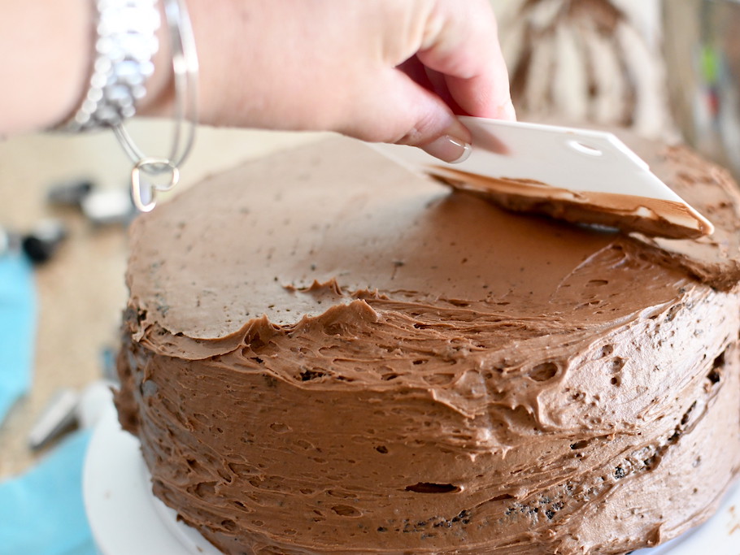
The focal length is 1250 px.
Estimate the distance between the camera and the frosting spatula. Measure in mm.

Approximately 433 mm.

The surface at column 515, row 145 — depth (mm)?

421 mm or so.

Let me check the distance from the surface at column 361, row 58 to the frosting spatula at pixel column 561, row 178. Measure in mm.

It's about 93 mm.

